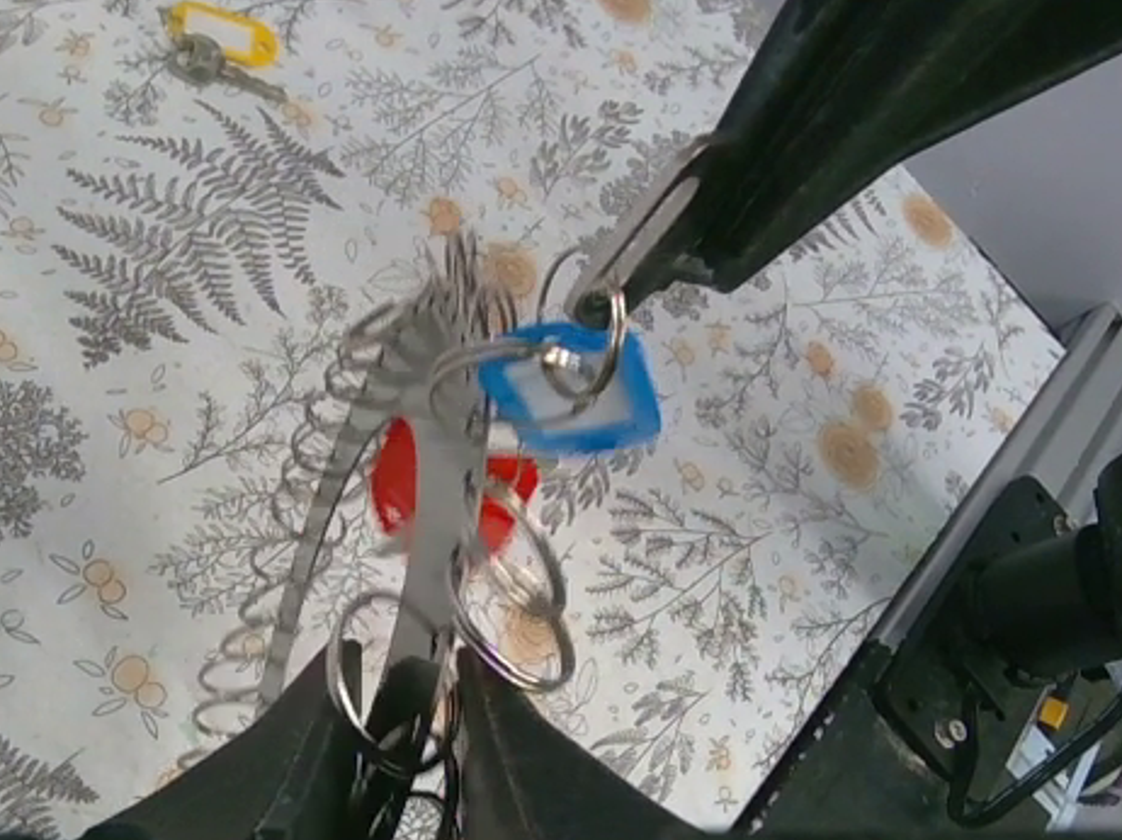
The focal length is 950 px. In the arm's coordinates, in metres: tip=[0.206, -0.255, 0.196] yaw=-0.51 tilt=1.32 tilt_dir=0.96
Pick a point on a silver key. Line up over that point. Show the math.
Silver key: pixel (202, 64)
Spot straight below the gripper: (402, 657)
Offset right in the picture ≈ -0.031 m
Offset up in the picture ≈ 0.320 m
Picture right, in the arm's axes = (cos(yaw), sin(yaw)) = (cos(-0.51), sin(-0.51)) = (0.873, -0.488)
Picture up, in the arm's axes = (-sin(yaw), cos(yaw)) = (0.488, 0.873)
Move = offset right * picture right + offset up * picture up = -0.031 * (0.873, -0.488) + 0.320 * (0.488, 0.873) = (0.129, 0.294) m
Target = tip + move = (0.206, -0.255) + (0.129, 0.294) = (0.335, 0.039) m
Distance to move = sqrt(0.129^2 + 0.294^2) = 0.321 m
Lined up before the move (within 0.02 m)? 0.321 >= 0.02, so no
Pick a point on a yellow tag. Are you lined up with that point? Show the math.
Yellow tag: pixel (244, 40)
Spot straight below the gripper: (402, 657)
Offset right in the picture ≈ -0.015 m
Offset up in the picture ≈ 0.342 m
Picture right, in the arm's axes = (cos(yaw), sin(yaw)) = (cos(-0.51), sin(-0.51)) = (0.873, -0.488)
Picture up, in the arm's axes = (-sin(yaw), cos(yaw)) = (0.488, 0.873)
Move = offset right * picture right + offset up * picture up = -0.015 * (0.873, -0.488) + 0.342 * (0.488, 0.873) = (0.154, 0.306) m
Target = tip + move = (0.206, -0.255) + (0.154, 0.306) = (0.360, 0.051) m
Distance to move = sqrt(0.154^2 + 0.306^2) = 0.343 m
Lined up (within 0.02 m)? 0.343 >= 0.02, so no
